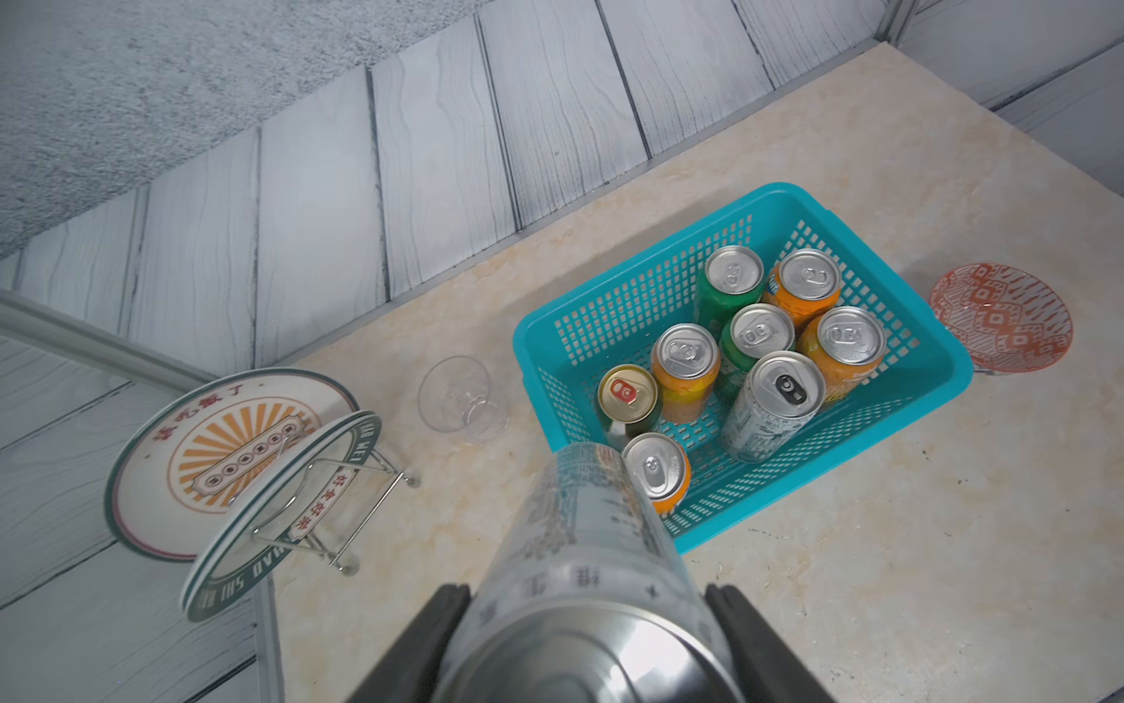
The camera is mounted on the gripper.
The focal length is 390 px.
> Jaw opening for the gold-topped can at [630, 403]? Give it in inches. Format: JSON
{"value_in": 2.3}
> How far is the orange can at [805, 282] from me, looking through this camera? Give it in inches. Format: JSON
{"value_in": 14.2}
> Now determine: the gold-topped can at [630, 403] or the slim can at [778, 401], which is farther from the camera? Format: JSON
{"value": "gold-topped can"}
